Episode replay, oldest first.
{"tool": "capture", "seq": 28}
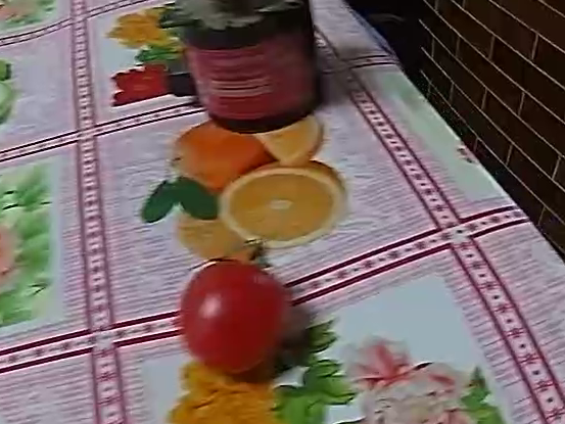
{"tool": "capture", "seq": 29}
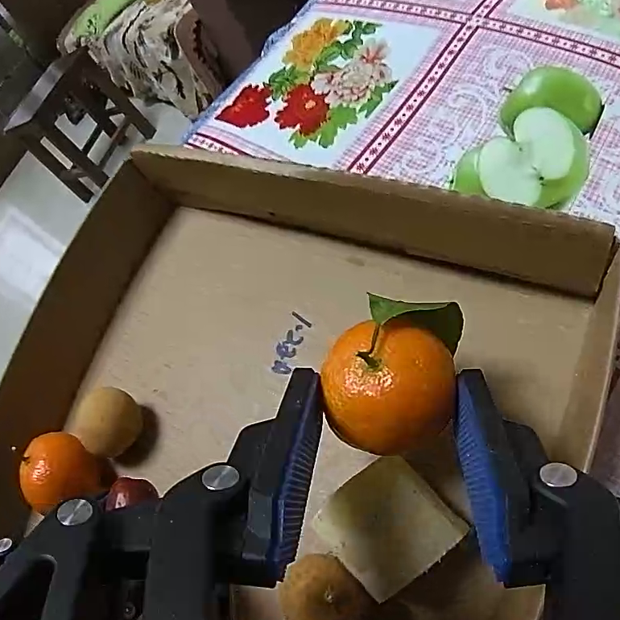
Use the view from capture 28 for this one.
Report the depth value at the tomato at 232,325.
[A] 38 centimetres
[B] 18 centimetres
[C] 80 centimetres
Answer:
B
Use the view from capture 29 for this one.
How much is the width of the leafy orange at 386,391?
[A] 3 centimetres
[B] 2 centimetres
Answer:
A
